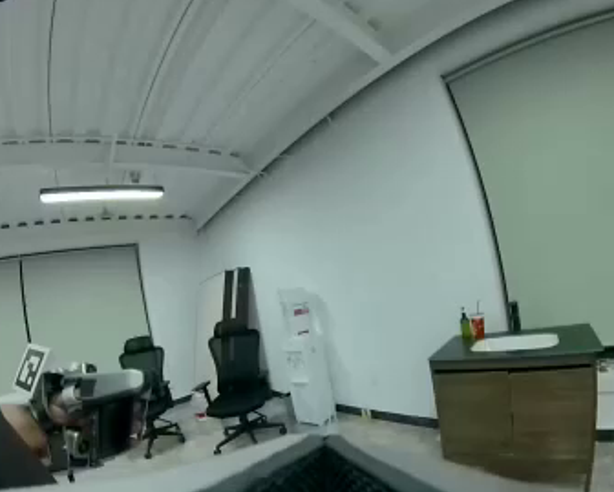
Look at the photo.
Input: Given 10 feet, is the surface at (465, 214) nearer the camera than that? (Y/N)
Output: Y
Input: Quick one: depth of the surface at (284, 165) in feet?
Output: ~9.3 feet
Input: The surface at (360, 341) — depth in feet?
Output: ~7.1 feet
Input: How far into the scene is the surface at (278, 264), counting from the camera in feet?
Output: ~9.7 feet
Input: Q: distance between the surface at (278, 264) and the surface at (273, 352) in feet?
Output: ~3.5 feet
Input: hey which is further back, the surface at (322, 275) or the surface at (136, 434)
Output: the surface at (322, 275)
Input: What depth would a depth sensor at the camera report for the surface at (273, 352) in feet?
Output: ~10.2 feet
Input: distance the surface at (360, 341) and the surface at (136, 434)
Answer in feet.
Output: ~6.9 feet
